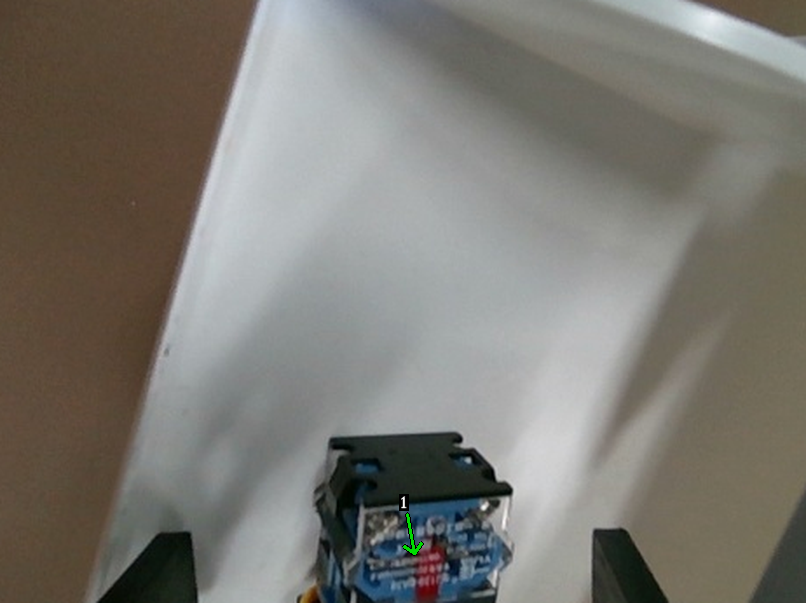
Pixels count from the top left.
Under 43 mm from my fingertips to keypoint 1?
Yes
